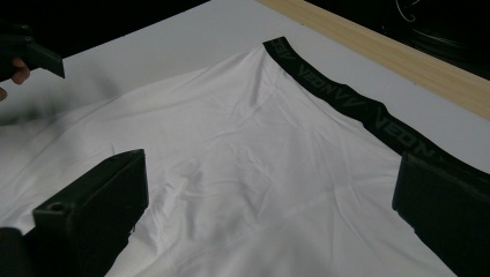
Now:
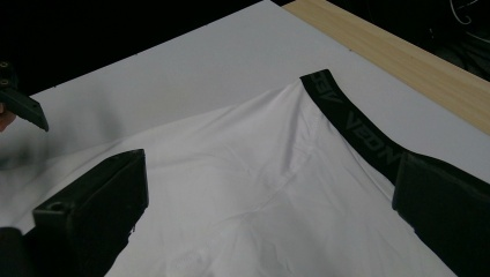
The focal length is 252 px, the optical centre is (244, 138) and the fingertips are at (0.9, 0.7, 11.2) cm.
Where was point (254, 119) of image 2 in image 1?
[228, 74]
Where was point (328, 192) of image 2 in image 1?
[285, 115]
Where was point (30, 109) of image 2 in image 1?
[53, 57]
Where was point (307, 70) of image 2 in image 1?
[268, 38]
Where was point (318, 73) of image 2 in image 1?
[276, 39]
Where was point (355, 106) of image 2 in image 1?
[305, 61]
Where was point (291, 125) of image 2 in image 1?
[257, 76]
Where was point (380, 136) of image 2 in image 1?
[323, 78]
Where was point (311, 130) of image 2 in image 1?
[272, 78]
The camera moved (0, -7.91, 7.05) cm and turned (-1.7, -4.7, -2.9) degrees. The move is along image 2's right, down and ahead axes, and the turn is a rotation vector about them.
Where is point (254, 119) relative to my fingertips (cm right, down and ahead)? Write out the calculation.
Match in image 1: (228, 74)
Lens distortion: small
Corrected for the turn = (228, 74) rotated by (1.7, 4.7, 2.9) degrees = (252, 66)
Parallax in y = 66 - 119 = -53 px
Pixels from centre = 66 - 138 = -72 px
Depth = (focal length * move down - pixels from centre * move ahead) / parallax = (252 * (-7.91) - (-72) * 7.05) / (-53) = (-1993.32 - (-507.6)) / (-53) = -1485.72 / (-53) = 28.0 cm
Right of the camera = (x - centre x) * depth / focal length = (254 - 244) * 28.0 / 252 = 1.1 cm
Down from the camera = (y - centre y) * depth / focal length = (119 - 138) * 28.0 / 252 = -2.1 cm
From the fingertips = (right, down, depth) - fingertips = (1.1, -2.1, 28.0) - (0.9, 0.7, 11.2) = (0.2, -2.8, 16.8) cm
Between the fingers? no
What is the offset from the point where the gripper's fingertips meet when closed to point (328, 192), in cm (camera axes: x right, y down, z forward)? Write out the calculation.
Match in image 1: (285, 115)
Lens distortion: small
Corrected for the turn = (285, 115) rotated by (1.7, 4.7, 2.9) degrees = (308, 110)
Parallax in y = 110 - 192 = -82 px
Pixels from centre = 110 - 138 = -28 px
Depth = (focal length * move down - pixels from centre * move ahead) / parallax = (252 * (-7.91) - (-28) * 7.05) / (-82) = (-1993.32 - (-197.4)) / (-82) = -1795.92 / (-82) = 21.9 cm
Right of the camera = (x - centre x) * depth / focal length = (328 - 244) * 21.9 / 252 = 7.3 cm
Down from the camera = (y - centre y) * depth / focal length = (192 - 138) * 21.9 / 252 = 4.7 cm
From the fingertips = (right, down, depth) - fingertips = (7.3, 4.7, 21.9) - (0.9, 0.7, 11.2) = (6.4, 4.0, 10.7) cm
Between the fingers? no
